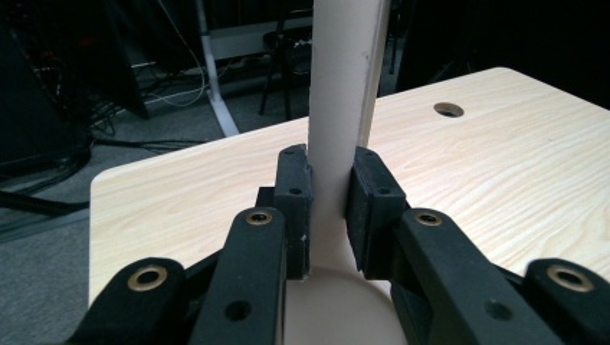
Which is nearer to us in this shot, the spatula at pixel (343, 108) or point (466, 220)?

spatula at pixel (343, 108)

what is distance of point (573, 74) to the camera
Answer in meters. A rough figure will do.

0.99

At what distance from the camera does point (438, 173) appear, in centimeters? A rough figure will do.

41

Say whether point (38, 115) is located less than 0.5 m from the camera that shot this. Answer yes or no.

no

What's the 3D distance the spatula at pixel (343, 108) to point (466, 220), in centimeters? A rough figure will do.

33

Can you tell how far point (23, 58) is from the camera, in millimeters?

1059

